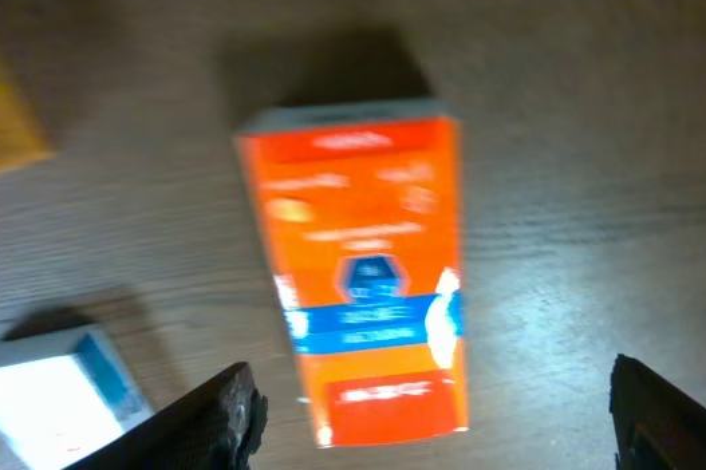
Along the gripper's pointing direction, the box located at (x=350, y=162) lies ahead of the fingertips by 6.6 centimetres.
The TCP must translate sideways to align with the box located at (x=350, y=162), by 2.2 centimetres left.
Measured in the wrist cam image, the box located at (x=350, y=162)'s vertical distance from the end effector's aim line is 3.1 centimetres up.
